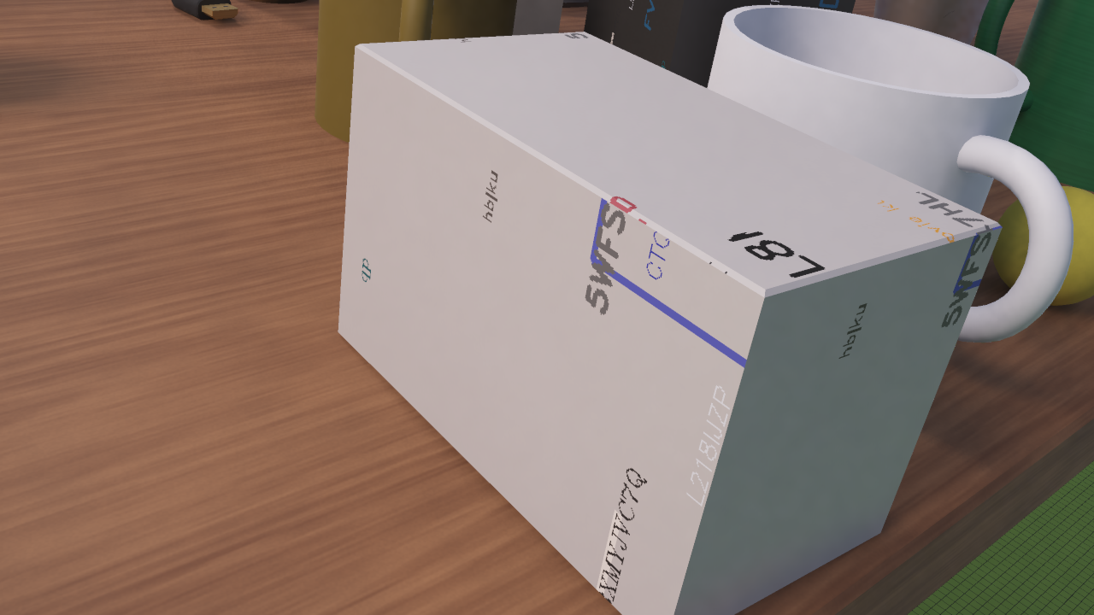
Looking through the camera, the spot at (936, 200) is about twenty centimetres away.
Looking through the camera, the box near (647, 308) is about seventeen centimetres away.
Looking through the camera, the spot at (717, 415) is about seventeen centimetres away.
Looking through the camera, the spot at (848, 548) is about twenty-two centimetres away.
